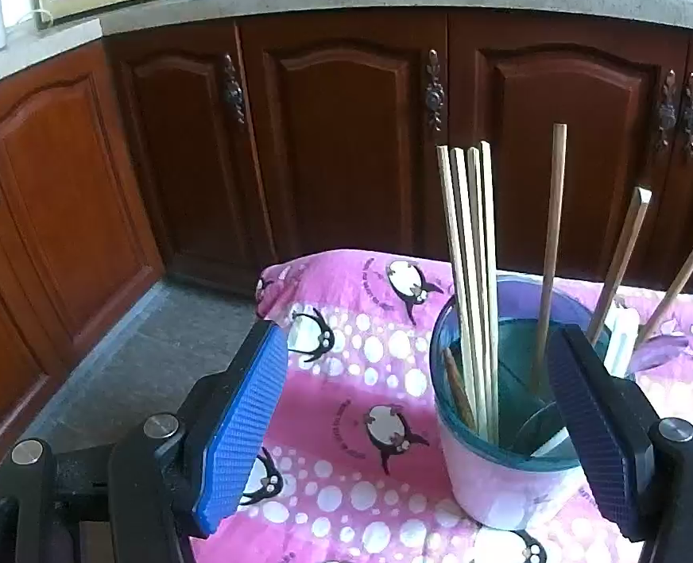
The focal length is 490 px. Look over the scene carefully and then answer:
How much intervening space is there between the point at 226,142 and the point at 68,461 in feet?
3.19

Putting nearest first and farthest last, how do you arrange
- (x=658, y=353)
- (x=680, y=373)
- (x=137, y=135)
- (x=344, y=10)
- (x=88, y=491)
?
(x=88, y=491) < (x=658, y=353) < (x=680, y=373) < (x=344, y=10) < (x=137, y=135)

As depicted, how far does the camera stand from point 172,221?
1.21 m

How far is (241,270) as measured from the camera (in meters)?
1.21

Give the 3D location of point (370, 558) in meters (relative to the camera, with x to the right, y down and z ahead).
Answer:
(0.010, 0.185, 0.288)

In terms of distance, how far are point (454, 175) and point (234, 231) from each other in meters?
0.93

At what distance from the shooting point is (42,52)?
2.572ft

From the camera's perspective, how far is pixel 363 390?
396 millimetres

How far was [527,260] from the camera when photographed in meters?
0.90

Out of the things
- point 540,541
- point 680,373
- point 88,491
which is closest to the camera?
point 88,491

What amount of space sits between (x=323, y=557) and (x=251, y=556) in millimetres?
49

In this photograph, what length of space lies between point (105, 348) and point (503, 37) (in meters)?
1.14

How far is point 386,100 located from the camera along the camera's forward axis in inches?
31.61

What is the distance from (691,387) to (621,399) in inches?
14.00

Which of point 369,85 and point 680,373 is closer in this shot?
point 680,373

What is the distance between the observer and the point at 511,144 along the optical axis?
77.1cm

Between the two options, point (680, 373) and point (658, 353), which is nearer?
point (658, 353)

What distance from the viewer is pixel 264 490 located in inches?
13.23

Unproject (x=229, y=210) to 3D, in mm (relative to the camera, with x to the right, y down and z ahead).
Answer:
(-272, -158, 1097)

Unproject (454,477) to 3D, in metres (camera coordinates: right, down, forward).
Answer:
(0.064, 0.127, 0.289)

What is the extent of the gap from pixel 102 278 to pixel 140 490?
1195 millimetres

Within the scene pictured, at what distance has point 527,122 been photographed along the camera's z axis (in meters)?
0.74
